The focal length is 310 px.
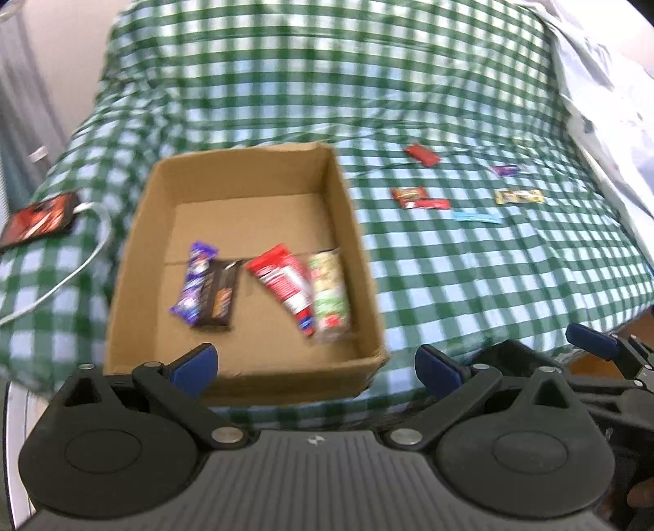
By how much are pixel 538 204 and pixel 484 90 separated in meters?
0.34

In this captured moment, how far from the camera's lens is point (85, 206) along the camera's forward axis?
0.999 ft

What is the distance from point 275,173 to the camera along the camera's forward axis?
460 mm

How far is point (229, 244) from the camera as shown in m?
0.44

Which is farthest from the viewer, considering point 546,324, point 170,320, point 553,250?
point 553,250

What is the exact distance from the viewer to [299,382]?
0.902 ft

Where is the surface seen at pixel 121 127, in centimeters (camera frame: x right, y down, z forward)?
(-37.2, -27.5, 43.7)

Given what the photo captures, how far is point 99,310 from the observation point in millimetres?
314

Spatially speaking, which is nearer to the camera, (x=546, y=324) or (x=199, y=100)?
(x=546, y=324)

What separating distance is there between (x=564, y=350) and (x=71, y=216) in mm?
780

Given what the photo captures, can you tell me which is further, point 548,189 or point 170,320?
point 548,189

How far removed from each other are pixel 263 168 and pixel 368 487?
462mm

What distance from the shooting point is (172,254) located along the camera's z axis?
420mm

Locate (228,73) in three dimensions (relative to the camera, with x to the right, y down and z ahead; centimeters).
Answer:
(-19.9, -44.2, 54.8)

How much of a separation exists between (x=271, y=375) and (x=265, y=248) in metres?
0.23

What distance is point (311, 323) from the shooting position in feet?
1.19

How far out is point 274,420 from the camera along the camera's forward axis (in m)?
0.35

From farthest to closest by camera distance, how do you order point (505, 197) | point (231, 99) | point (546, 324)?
point (231, 99)
point (505, 197)
point (546, 324)

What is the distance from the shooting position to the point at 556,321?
399 mm

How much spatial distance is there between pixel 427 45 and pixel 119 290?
78.5cm

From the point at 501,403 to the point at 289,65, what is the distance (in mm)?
705

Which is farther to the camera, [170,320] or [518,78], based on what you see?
[518,78]

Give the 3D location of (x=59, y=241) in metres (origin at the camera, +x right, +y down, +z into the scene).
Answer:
(-0.331, -0.040, 0.281)
